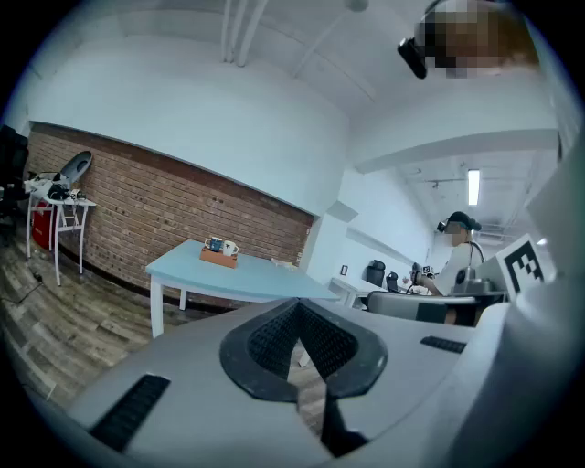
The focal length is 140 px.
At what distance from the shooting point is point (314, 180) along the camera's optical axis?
147.2 cm

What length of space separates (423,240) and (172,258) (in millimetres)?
5398

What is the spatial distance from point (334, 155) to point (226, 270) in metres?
1.692

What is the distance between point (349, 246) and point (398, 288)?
178.5cm

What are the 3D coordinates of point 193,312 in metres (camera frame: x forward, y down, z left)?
(1.149, 0.834, 1.071)

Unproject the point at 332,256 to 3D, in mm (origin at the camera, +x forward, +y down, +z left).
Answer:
(1626, 279, -453)

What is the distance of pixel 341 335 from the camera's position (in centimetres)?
6.5

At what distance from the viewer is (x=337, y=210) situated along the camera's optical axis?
4.985 feet

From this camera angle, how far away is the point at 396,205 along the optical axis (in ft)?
7.729

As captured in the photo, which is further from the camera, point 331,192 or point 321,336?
point 331,192

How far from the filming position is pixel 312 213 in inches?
60.14

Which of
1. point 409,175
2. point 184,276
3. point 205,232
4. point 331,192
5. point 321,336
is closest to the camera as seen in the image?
point 321,336

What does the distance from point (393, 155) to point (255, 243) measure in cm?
164.0

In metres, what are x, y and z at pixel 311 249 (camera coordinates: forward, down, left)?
(1.545, 0.178, -0.186)

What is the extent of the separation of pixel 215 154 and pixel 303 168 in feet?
2.895

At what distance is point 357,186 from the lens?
4.953 feet

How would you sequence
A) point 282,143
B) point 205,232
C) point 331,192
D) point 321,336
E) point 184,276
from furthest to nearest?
1. point 331,192
2. point 282,143
3. point 205,232
4. point 184,276
5. point 321,336

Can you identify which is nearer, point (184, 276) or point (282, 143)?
point (184, 276)

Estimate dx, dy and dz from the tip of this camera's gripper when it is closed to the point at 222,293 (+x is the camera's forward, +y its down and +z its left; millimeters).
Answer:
(475, 236, 352)

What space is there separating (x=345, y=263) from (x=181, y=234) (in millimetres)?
2091

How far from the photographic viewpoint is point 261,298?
0.671 m

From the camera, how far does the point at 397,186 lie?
234.6 cm

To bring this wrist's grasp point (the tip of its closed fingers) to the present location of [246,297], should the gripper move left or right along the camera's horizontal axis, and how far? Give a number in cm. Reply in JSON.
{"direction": "left", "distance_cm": 25.1}

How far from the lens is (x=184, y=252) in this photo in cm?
77.4

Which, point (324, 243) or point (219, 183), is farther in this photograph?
point (324, 243)

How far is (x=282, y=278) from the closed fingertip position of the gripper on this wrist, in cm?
96.4

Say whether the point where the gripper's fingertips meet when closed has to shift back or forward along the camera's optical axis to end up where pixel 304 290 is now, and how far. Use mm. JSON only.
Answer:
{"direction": "forward", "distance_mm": 787}
